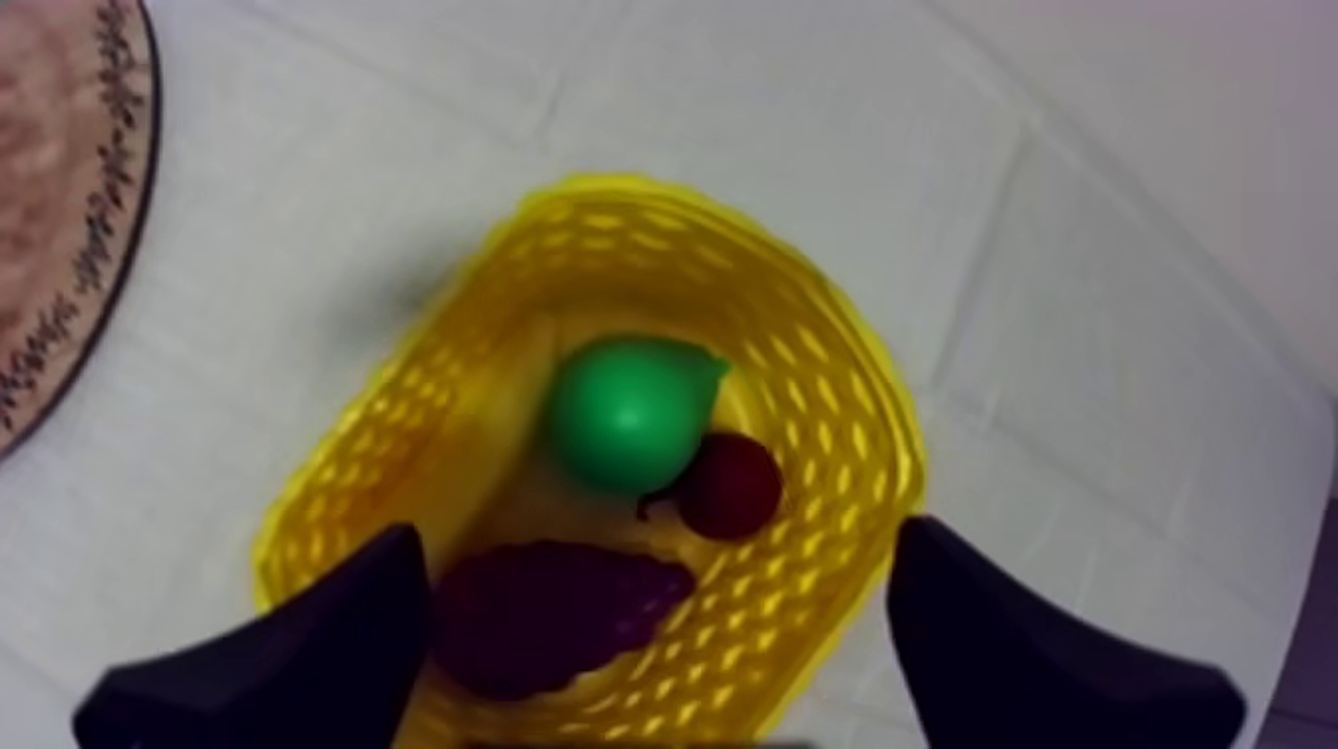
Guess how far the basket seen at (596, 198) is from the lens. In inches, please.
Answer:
Roughly 9.2 inches
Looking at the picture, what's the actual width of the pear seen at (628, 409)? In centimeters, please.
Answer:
Roughly 5.9 centimeters
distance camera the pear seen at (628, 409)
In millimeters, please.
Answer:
Roughly 278 millimeters
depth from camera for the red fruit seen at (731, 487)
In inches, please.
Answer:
Roughly 12.2 inches
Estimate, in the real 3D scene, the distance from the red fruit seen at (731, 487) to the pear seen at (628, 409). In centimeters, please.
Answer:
Roughly 6.0 centimeters
